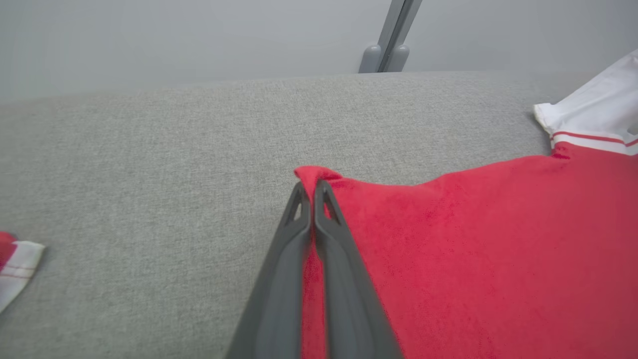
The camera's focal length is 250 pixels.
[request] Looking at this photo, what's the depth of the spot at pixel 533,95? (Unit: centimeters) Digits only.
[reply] 27.8
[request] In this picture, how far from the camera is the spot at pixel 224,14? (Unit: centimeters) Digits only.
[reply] 41.4
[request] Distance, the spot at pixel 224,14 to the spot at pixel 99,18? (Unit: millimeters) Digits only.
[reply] 202
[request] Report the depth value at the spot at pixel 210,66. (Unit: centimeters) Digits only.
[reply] 48.9
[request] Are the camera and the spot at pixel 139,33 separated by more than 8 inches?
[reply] Yes.
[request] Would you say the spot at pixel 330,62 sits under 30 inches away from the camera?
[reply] Yes.
